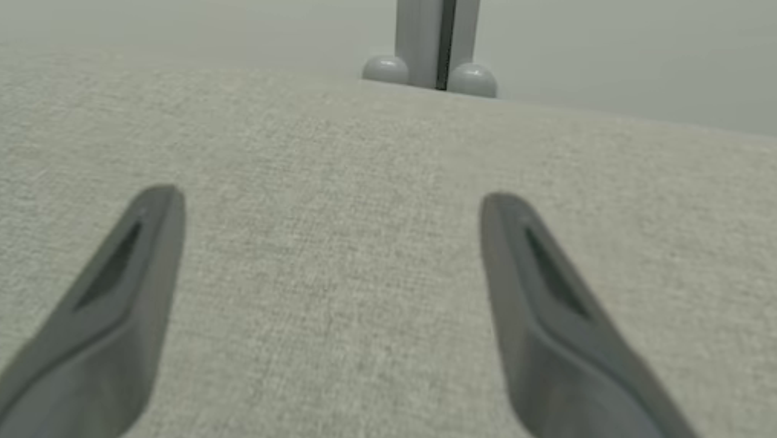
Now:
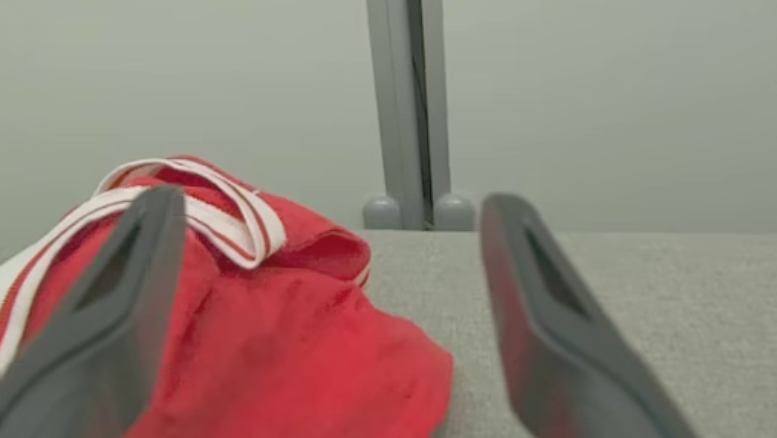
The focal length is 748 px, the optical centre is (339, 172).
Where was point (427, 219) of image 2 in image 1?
[440, 82]
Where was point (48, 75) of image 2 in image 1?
out of view
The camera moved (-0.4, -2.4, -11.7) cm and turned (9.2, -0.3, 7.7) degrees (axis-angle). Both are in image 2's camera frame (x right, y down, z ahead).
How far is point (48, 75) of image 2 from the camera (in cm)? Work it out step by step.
In image 1: out of view, so can't triangulate
Depth: about 75.3 cm
